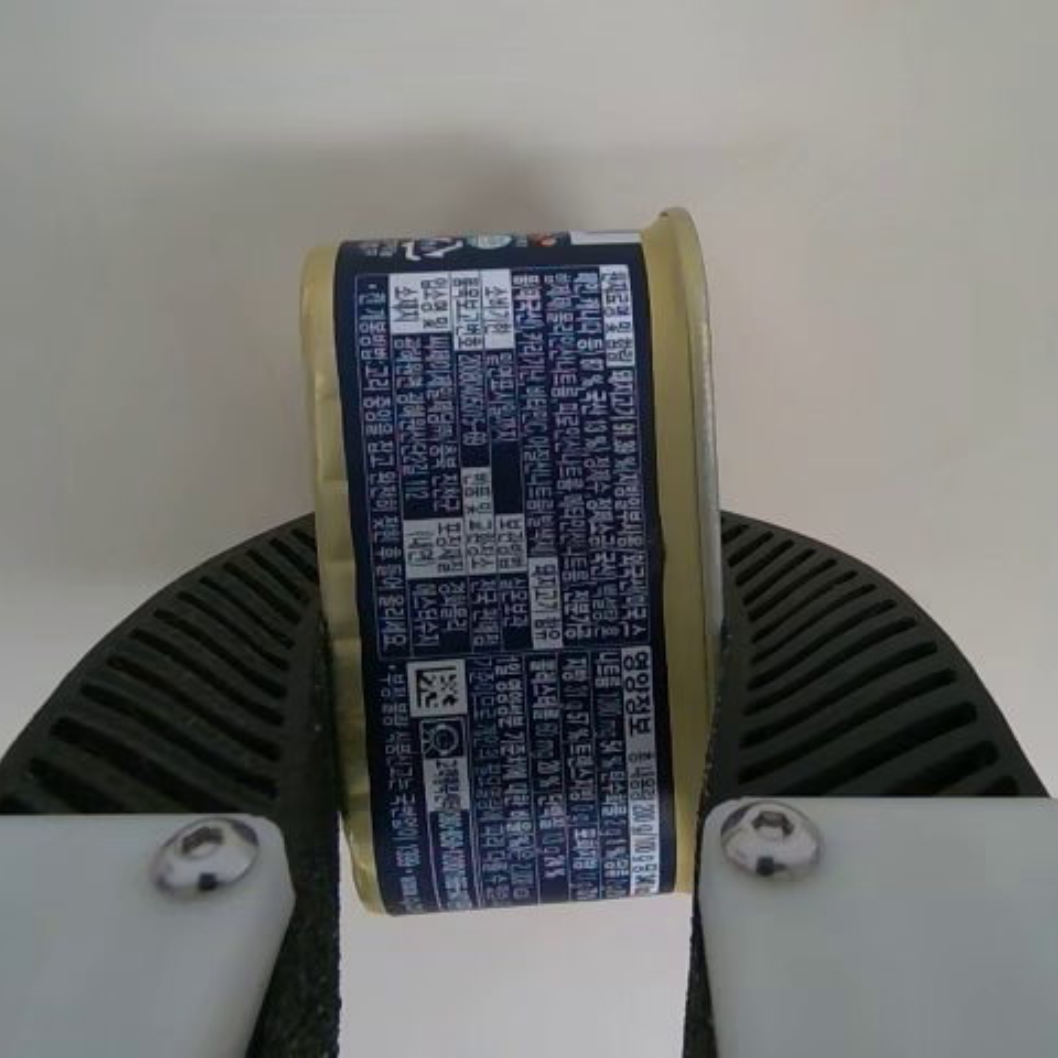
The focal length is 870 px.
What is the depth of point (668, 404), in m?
0.097
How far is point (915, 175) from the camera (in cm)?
17.8
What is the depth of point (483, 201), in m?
0.167
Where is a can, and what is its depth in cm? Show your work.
Location: (512, 402)
Opposite edges: (498, 236), (547, 902)
Size in pixels = √((547 - 498)² + (902 - 236)²) = 668 px
True size ≈ 7.8 cm
Distance from the camera = focal length × true size / size in pixels = 870 × 7.8 / 668 = 10.2 cm
